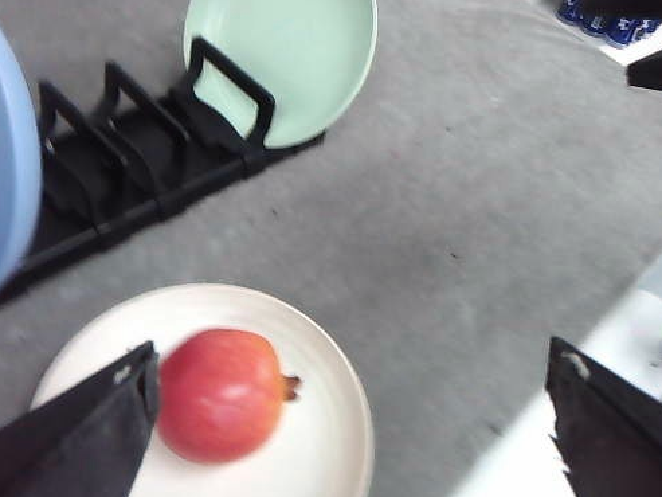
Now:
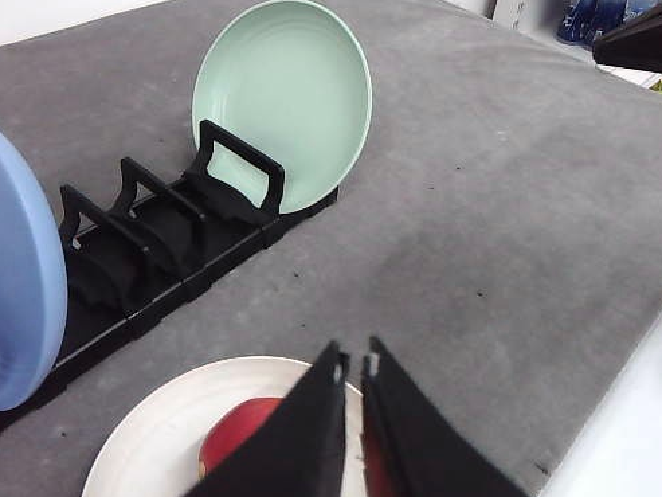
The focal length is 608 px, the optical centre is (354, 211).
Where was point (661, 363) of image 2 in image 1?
[618, 344]
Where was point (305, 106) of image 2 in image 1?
[305, 39]
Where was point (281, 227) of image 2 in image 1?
[263, 160]
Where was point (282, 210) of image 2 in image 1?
[267, 143]
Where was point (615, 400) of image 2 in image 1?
hidden
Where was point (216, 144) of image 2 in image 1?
[207, 63]
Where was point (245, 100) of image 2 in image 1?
[243, 23]
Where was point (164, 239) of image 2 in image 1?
[143, 155]
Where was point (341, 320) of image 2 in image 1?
[315, 262]
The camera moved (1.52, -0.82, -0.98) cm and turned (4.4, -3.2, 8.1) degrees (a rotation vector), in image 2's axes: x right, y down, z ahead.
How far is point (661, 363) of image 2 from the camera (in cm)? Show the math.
In image 1: (618, 344)
Lens distortion: small
Corrected for the turn = (618, 344) rotated by (-4.4, 3.2, -8.1) degrees = (685, 355)
Disparity in x = 685 − 661 = 24 px
Pixels from centre = 685 − 354 = 331 px
Depth = (focal length × move right − pixels from centre × move ahead) ÷ disparity = (608 × 1.52 − 331 × (-0.98)) ÷ 24 = (924.16 − (-324.38)) ÷ 24 = 1248.54 ÷ 24 = 52.0 cm
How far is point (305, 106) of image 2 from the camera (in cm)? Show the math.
In image 1: (305, 39)
Lens distortion: small
Corrected for the turn = (305, 39) rotated by (-4.4, 3.2, -8.1) degrees = (320, 95)
Disparity in x = 320 − 305 = 15 px
Pixels from centre = 320 − 354 = -34 px
Depth = (focal length × move right − pixels from centre × move ahead) ÷ disparity = (608 × 1.52 − (-34) × (-0.98)) ÷ 15 = (924.16 − 33.32) ÷ 15 = 890.84 ÷ 15 = 59.4 cm
